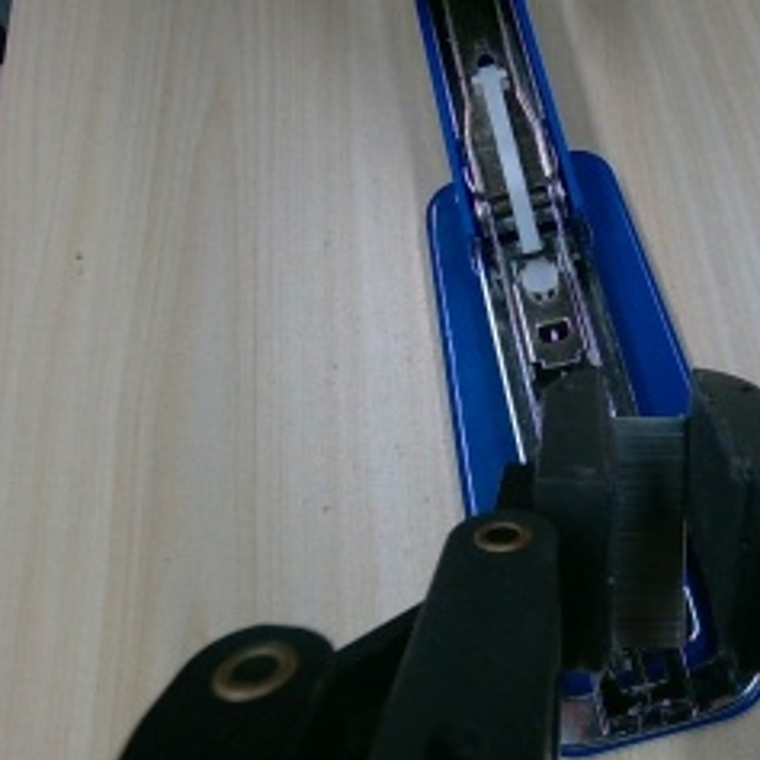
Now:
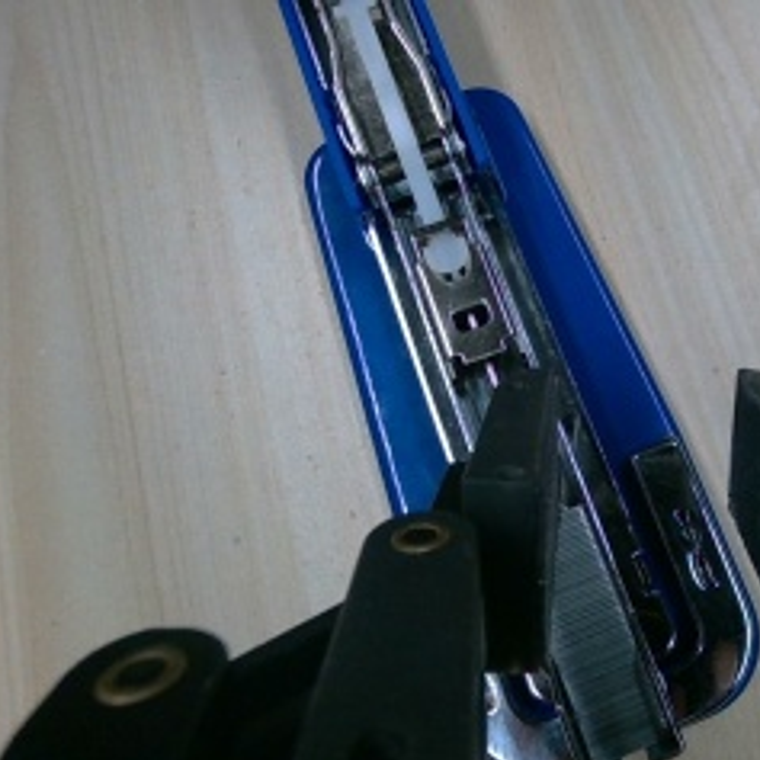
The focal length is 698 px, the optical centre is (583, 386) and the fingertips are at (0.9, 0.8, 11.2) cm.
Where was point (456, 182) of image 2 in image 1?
[554, 222]
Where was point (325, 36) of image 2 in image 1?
[463, 98]
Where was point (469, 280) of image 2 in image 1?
[556, 301]
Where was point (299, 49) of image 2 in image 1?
[441, 106]
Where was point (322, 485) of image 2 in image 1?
[404, 471]
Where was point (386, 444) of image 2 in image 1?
[464, 439]
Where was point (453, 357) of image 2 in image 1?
[535, 362]
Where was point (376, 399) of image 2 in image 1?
[461, 401]
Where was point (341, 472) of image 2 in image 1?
[421, 461]
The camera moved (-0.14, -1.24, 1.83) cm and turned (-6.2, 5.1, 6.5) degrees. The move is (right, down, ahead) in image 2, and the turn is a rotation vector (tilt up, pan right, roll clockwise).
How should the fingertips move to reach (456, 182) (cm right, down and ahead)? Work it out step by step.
Same point in image 1: (554, 222)
Lens distortion: small
Corrected for the turn = (554, 222) rotated by (6.2, -5.1, -6.5) degrees = (466, 146)
Shift in y = 146 − 182 = -36 px
Pixels from centre = 146 − 386 = -240 px
Depth = (focal length × move down − pixels from centre × move ahead) / shift = (698 × (-1.24) − (-240) × 1.83) / (-36) = (-865.52 − (-439.2)) / (-36) = -426.32 / (-36) = 11.8 cm
Right of the camera = (x − centre x) × depth / focal length = (456 − 583) × 11.8 / 698 = -2.1 cm
Down from the camera = (y − centre y) × depth / focal length = (182 − 386) × 11.8 / 698 = -3.4 cm
From the fingertips = (right, down, depth) − fingertips = (-2.1, -3.4, 11.8) − (0.9, 0.8, 11.2) = (-3.0, -4.2, 0.6) cm
Is that point where the fingertips would close? no
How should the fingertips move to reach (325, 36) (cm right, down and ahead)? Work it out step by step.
Same point in image 1: (463, 98)
Lens distortion: small
Corrected for the turn = (463, 98) rotated by (6.2, -5.1, -6.5) degrees = (351, 18)
Shift in x = 351 − 325 = 26 px
Pixels from centre = 351 − 583 = -232 px
Depth = (focal length × move right − pixels from centre × move ahead) / shift = (698 × (-0.14) − (-232) × 1.83) / 26 = (-97.72 − (-424.56)) / 26 = 326.84 / 26 = 12.6 cm
Right of the camera = (x − centre x) × depth / focal length = (325 − 583) × 12.6 / 698 = -4.7 cm
Down from the camera = (y − centre y) × depth / focal length = (36 − 386) × 12.6 / 698 = -6.3 cm
From the fingertips = (right, down, depth) − fingertips = (-4.7, -6.3, 12.6) − (0.9, 0.8, 11.2) = (-5.6, -7.1, 1.4) cm
Is that point where the fingertips would close? no
